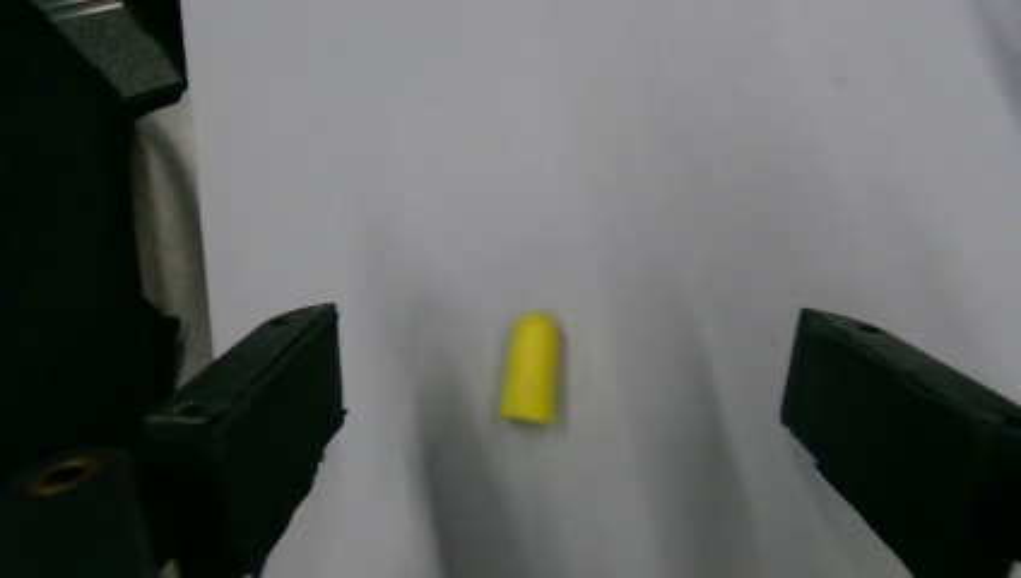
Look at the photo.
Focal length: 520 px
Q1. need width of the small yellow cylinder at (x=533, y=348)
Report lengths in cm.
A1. 1.1 cm

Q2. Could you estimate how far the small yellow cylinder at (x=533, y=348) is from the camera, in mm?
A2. 116 mm

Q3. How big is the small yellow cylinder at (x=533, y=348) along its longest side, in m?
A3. 0.023 m

